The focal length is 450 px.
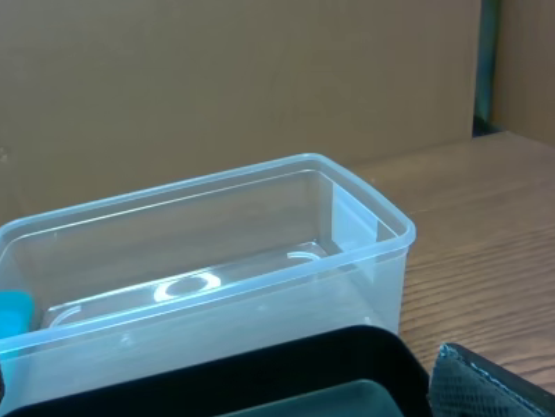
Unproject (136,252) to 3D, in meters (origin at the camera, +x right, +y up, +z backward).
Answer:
(-0.140, -0.044, -0.434)

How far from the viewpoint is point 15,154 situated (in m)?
0.530

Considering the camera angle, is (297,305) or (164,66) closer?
(297,305)

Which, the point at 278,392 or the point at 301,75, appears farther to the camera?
the point at 301,75

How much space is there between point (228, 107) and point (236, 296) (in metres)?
0.365

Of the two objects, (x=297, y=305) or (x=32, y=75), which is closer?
(x=297, y=305)

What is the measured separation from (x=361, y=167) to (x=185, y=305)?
45.7 cm

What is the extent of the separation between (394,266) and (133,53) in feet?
1.303

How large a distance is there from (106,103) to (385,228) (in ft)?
1.242

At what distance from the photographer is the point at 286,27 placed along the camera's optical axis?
0.565m

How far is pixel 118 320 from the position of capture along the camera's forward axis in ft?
0.841

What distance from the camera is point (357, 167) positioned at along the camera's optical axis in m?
0.673

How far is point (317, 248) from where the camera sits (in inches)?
18.93

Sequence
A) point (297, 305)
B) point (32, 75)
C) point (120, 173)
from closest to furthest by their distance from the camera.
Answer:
1. point (297, 305)
2. point (32, 75)
3. point (120, 173)

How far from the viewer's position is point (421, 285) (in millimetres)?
417

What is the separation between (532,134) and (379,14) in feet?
0.917

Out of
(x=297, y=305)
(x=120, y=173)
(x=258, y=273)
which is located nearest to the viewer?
(x=297, y=305)

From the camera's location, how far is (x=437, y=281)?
1.377ft

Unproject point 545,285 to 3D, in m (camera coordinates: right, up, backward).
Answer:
(0.218, -0.063, -0.402)

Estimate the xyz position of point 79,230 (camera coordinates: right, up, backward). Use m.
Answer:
(-0.188, -0.021, -0.407)

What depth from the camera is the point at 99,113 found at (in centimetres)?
53.9

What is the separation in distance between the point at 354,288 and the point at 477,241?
0.216 m

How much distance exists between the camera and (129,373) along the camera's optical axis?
0.937 feet
